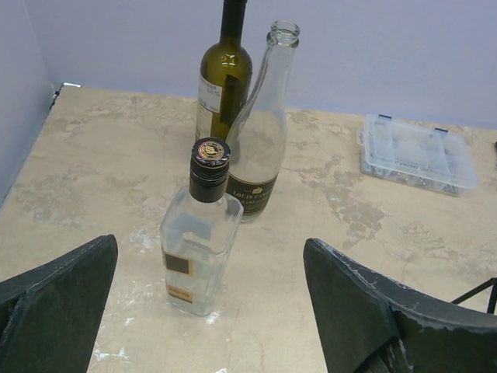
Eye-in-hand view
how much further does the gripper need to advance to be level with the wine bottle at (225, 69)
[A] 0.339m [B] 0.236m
A
